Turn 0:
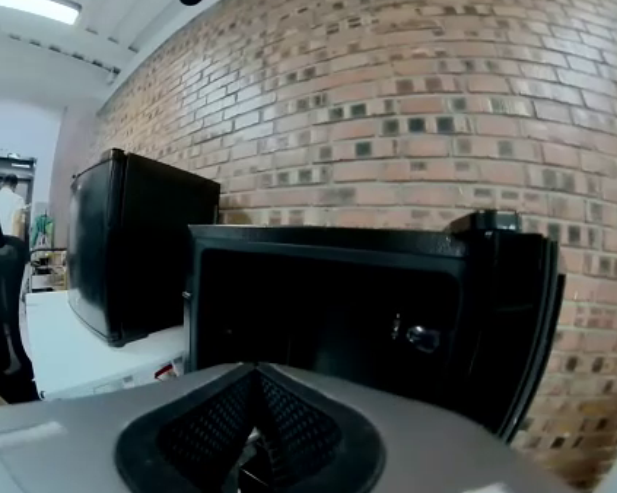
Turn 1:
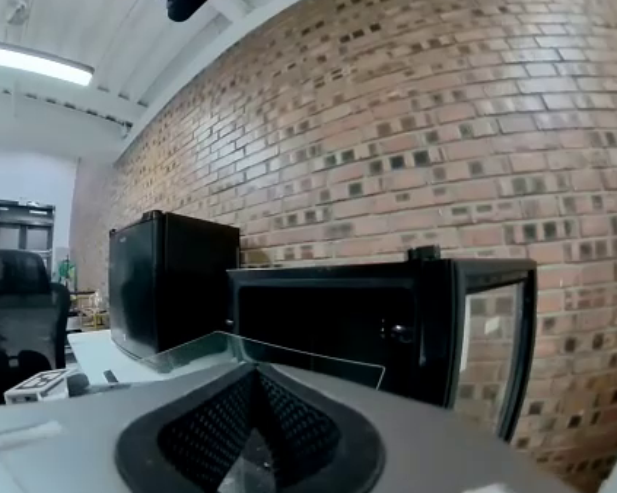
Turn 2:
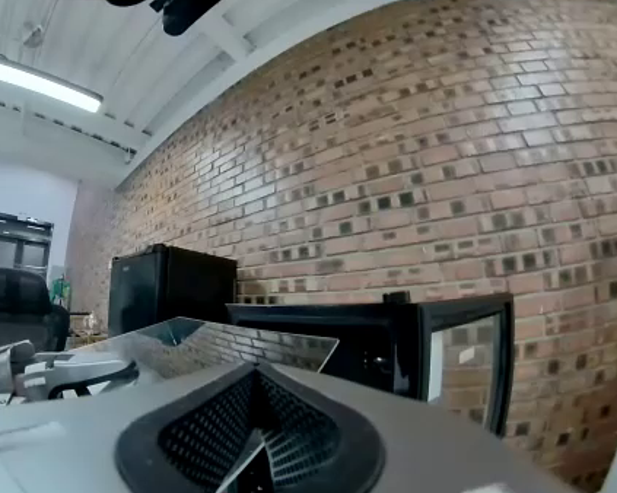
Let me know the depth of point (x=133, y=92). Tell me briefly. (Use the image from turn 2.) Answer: About 1346 mm from the camera.
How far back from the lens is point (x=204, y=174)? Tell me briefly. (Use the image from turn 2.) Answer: Maybe 1140 mm.
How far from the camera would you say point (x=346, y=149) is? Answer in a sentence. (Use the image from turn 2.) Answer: The depth is 784 mm.
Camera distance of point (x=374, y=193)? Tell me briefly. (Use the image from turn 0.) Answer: 539 mm from the camera.
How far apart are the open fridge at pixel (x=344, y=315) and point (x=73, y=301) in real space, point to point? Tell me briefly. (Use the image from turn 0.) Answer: approx 780 mm
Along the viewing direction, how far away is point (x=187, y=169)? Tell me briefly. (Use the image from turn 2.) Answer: 1244 mm.
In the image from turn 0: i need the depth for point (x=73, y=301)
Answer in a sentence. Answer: It's 415 mm away.
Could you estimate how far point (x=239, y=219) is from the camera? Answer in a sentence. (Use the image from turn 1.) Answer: It's 882 mm away.
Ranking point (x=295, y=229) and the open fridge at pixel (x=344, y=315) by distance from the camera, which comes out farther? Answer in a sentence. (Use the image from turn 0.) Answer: The open fridge at pixel (x=344, y=315), it's more distant.
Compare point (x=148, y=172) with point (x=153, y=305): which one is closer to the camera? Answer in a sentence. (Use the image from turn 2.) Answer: The closer one is point (x=153, y=305).
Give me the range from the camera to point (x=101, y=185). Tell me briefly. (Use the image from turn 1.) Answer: About 2194 mm from the camera.
